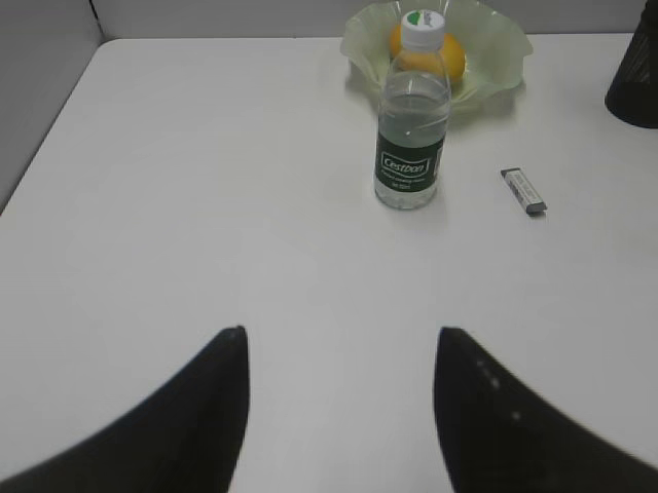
Q1. What forward advance puts the fingertips level with the bottle located at (414, 102) in cm? Digits only.
A1. 30.3

Q2. Is the bottle located at (414, 102) located at the right of the gripper, in this picture?
A2. yes

